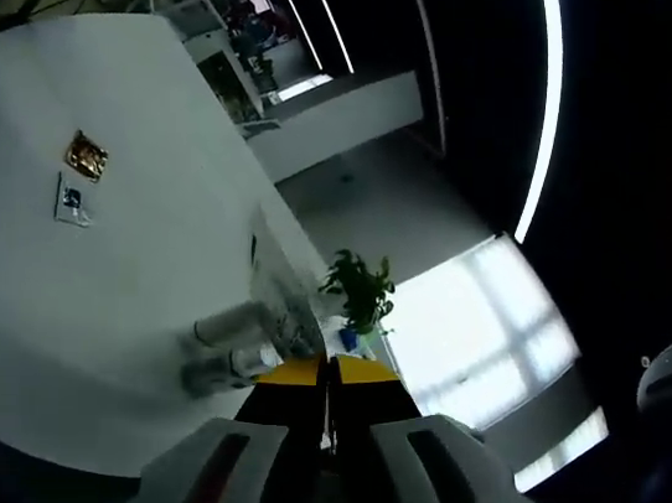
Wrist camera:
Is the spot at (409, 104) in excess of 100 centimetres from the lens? yes
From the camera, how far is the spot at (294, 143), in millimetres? Maybe 2872 millimetres.
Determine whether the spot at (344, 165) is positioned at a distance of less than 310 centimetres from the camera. no
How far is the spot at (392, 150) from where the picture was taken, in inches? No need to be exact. I'd say 150 inches.
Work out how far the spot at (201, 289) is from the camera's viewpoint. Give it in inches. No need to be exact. It's 15 inches away.
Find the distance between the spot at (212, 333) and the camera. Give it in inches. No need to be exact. 11 inches from the camera.
